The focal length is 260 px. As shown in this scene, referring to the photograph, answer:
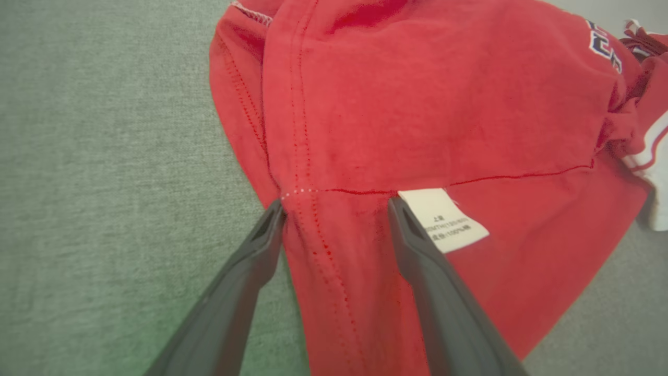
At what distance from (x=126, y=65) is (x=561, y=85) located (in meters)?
0.247

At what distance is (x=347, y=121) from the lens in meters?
0.126

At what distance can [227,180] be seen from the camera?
0.110 metres

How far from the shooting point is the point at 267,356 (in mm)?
92

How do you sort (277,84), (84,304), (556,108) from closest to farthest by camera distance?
(84,304) → (277,84) → (556,108)

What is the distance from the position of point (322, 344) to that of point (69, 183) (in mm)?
116

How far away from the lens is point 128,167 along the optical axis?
0.101 m

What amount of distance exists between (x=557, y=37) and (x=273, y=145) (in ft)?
0.623

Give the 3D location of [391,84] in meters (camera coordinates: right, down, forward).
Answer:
(0.030, -0.062, 0.136)

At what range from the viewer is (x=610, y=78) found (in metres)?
0.155

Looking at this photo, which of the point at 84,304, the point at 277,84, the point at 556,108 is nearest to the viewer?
the point at 84,304

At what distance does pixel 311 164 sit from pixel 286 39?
7.4 cm

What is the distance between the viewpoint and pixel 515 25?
0.498 ft

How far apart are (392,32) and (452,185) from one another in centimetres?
9.9

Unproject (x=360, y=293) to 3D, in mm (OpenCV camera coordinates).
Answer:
(10, 38, 101)

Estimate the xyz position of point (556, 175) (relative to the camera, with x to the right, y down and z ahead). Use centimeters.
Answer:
(13.6, -1.5, 15.1)

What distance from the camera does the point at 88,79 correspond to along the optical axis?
0.113m

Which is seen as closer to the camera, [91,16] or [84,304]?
[84,304]

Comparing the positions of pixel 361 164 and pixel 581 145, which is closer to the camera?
pixel 361 164

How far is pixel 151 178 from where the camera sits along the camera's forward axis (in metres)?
0.102

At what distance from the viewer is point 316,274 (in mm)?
100

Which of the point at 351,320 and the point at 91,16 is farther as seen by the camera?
the point at 91,16
